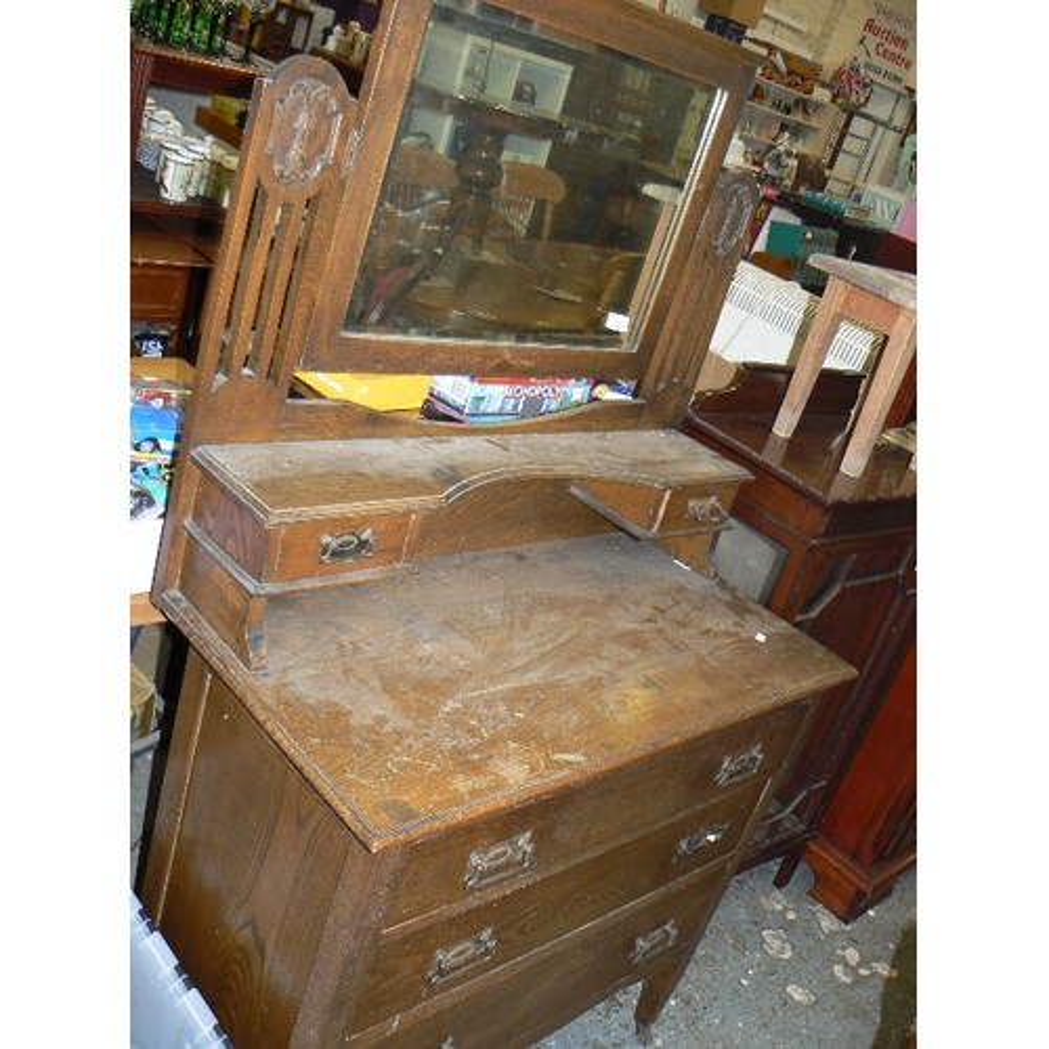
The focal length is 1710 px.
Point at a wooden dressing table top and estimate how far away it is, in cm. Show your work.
Position in the image: (510, 674)
Opposite edges: (246, 705), (850, 668)
Size in pixels = sqrt((850 - 246)^2 + (705 - 668)^2) = 605 px
True size: about 99.1 cm
Depth = focal length * true size / size in pixels = 1710 * 99.1 / 605 = 280.1 cm
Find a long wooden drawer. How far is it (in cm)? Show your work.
Position in the image: (594, 815)
Opposite edges: (389, 907), (804, 714)
Size in pixels = sqrt((804 - 389)^2 + (907 - 714)^2) = 458 px
True size: about 75.9 cm
Depth = focal length * true size / size in pixels = 1710 * 75.9 / 458 = 283.4 cm
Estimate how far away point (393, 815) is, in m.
2.436
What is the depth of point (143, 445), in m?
2.888
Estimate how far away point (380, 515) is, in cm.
268.8
